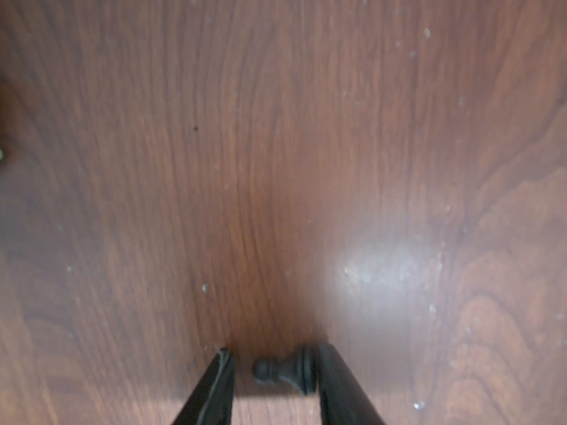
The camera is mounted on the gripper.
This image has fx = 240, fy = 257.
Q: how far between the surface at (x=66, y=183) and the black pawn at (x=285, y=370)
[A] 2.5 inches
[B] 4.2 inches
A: B
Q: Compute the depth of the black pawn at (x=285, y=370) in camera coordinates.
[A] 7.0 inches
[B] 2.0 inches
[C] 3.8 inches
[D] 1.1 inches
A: C
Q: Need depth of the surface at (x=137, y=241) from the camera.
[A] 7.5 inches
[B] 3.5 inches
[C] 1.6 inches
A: B
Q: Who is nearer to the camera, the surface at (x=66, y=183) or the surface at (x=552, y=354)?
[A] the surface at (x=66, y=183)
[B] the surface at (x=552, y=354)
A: A
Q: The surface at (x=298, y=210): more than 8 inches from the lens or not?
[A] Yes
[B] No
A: B
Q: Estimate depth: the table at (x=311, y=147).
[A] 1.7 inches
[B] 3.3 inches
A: B
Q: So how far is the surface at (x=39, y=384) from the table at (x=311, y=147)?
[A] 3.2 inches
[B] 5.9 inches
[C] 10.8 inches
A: B
